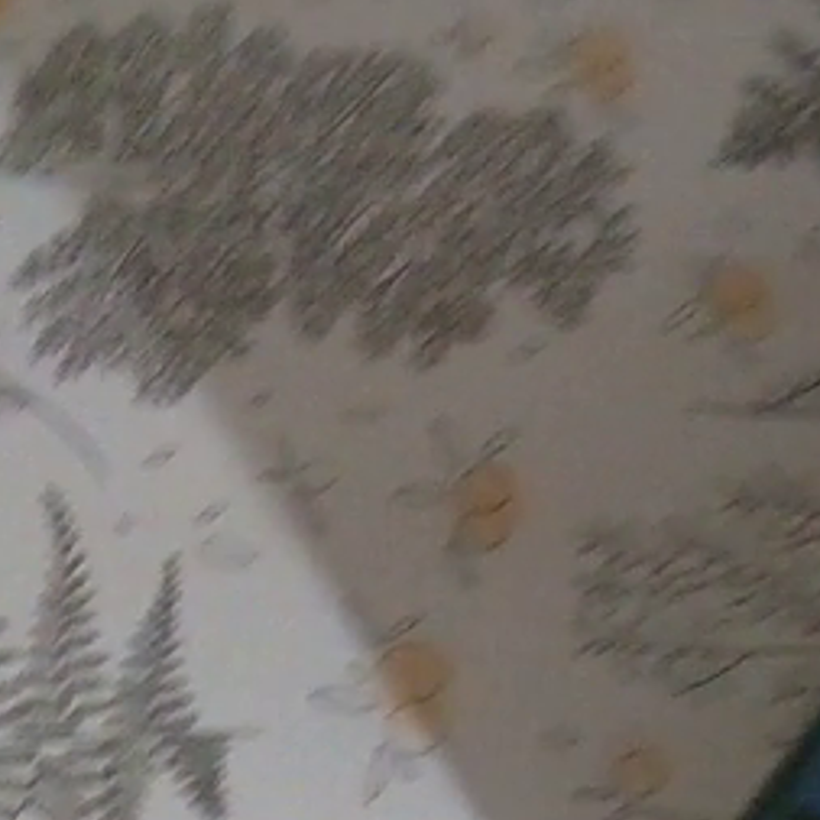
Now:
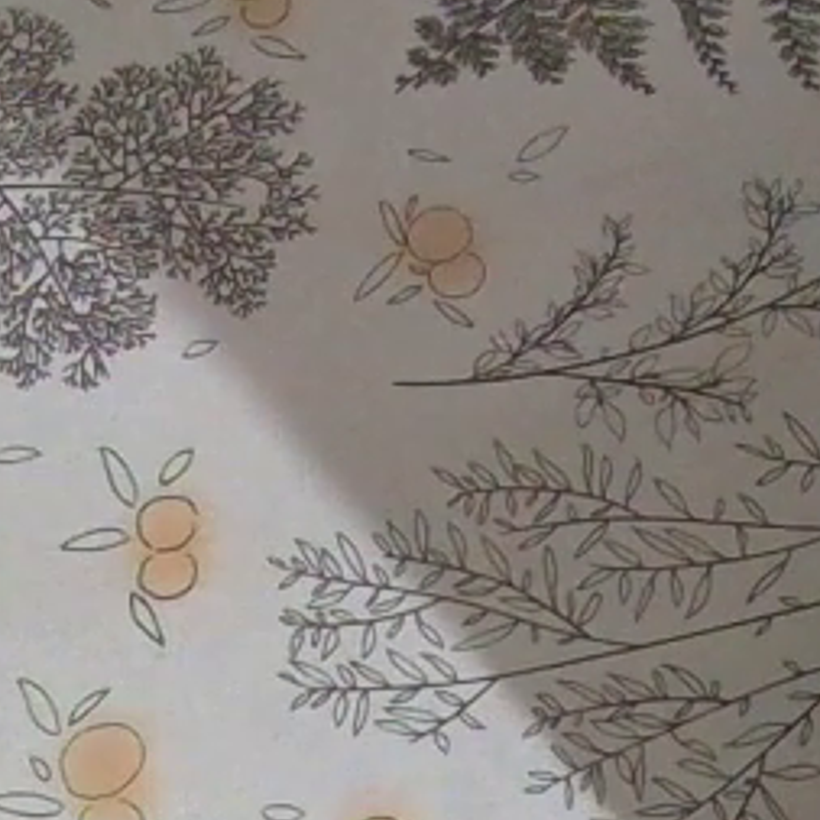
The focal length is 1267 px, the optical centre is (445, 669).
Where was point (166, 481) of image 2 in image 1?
[489, 453]
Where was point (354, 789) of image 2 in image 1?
[622, 727]
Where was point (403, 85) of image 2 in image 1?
[716, 164]
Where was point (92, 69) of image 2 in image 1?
[455, 110]
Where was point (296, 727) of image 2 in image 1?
[579, 670]
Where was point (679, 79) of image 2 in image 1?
out of view
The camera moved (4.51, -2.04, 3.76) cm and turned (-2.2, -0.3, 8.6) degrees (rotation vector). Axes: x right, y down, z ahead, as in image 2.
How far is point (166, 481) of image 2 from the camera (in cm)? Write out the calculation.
Match in image 1: (489, 453)
Lens distortion: small
With the camera's turn undone = (489, 453) rotated by (2.2, 0.3, -8.6) degrees = (459, 398)
Parallax in x = 459 − 166 = 293 px
Pixels from centre = 459 − 445 = 14 px
Depth = (focal length × move right − pixels from centre × move ahead) ÷ parallax = (1267 × 4.51 − 14 × 3.76) ÷ 293 = (5714.17 − 52.64) ÷ 293 = 5661.53 ÷ 293 = 19.3 cm
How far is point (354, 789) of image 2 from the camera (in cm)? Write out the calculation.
Match in image 1: (622, 727)
Lens distortion: small
With the camera's turn undone = (622, 727) rotated by (2.2, 0.3, -8.6) degrees = (632, 651)
Parallax in x = 632 − 354 = 278 px
Pixels from centre = 632 − 445 = 187 px
Depth = (focal length × move right − pixels from centre × move ahead) ÷ parallax = (1267 × 4.51 − 187 × 3.76) ÷ 278 = (5714.17 − 703.12) ÷ 278 = 5011.05 ÷ 278 = 18.0 cm
